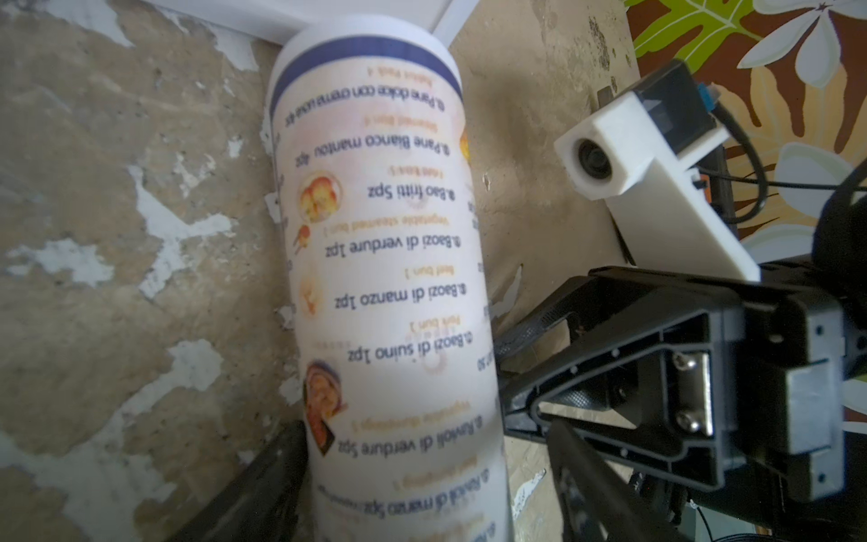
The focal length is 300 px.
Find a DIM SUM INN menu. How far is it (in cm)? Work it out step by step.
Location: (371, 149)
Edge pixels: (293, 303), (484, 283)
Size in pixels = √((484 - 293)² + (303 - 283)²) = 192 px
Physical size ≈ 5.5 cm
Distance = focal length · physical size / size in pixels = 300 · 5.5 / 192 = 8.6 cm
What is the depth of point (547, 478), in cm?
17.4
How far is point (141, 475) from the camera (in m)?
0.072
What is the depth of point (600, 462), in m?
0.076
